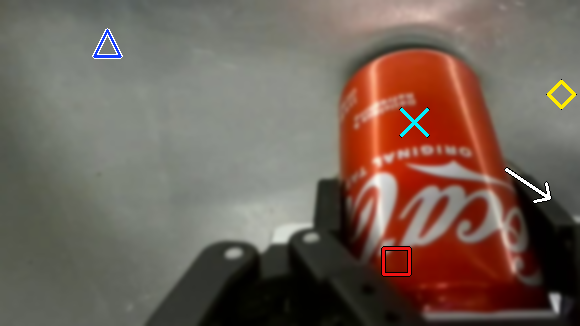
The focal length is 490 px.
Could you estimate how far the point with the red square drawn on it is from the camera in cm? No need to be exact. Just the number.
13
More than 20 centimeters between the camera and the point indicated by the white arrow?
nope
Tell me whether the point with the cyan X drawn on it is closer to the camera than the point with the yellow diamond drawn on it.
yep
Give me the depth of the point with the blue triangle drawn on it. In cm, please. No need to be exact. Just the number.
19
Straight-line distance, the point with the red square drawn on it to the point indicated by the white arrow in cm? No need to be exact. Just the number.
5
